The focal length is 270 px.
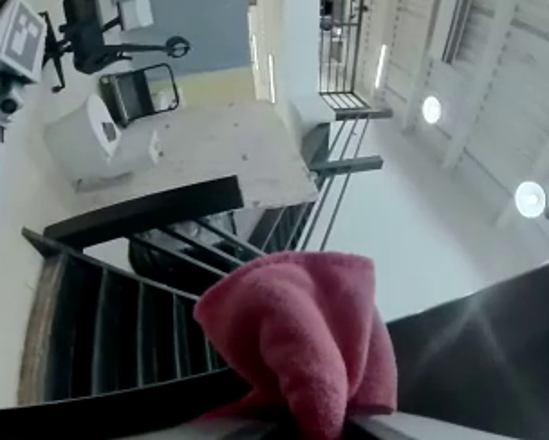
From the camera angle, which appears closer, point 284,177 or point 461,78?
point 284,177

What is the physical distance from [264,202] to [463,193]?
449.7 cm

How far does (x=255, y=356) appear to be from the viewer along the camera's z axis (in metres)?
0.100

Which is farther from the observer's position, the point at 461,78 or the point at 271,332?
the point at 461,78

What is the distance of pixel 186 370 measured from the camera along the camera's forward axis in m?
1.709

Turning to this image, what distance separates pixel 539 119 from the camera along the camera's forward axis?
2886 mm

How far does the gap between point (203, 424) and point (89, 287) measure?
1865 mm

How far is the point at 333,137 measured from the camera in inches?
181.27

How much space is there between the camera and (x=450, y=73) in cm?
429.1

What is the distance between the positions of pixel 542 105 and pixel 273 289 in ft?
16.443

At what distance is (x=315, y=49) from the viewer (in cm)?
448.4

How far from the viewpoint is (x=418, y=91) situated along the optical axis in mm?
5069

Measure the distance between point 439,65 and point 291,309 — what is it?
623.3 centimetres

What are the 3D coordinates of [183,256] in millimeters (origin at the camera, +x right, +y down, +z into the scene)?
(-653, 250, 1918)

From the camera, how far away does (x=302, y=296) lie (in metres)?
0.101

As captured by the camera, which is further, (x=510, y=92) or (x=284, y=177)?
(x=510, y=92)

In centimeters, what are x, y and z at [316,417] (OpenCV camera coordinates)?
(1.3, 6.9, 7.8)

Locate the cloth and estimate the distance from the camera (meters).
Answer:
(300,356), 0.088 meters
